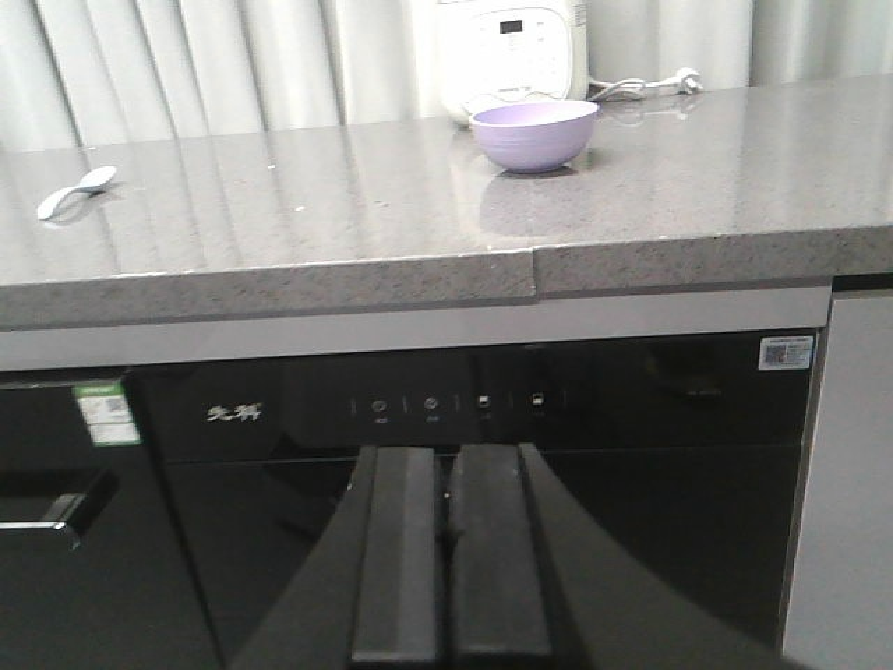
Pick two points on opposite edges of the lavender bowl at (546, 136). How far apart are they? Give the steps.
Real size ~ 11.7 cm
Edges: (475, 136), (589, 136)
Size in pixels = 589 - 475 = 114 px
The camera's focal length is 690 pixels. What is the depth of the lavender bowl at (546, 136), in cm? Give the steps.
Depth = focal length * real size / size in pixels = 690 * 11.7 / 114 = 70.8 cm
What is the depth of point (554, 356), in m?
0.58
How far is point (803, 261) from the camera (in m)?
0.52
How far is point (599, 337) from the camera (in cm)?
56.8
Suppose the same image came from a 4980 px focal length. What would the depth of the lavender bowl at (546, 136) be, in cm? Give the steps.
Depth = focal length * real size / size in pixels = 4980 * 11.7 / 114 = 511.1 cm
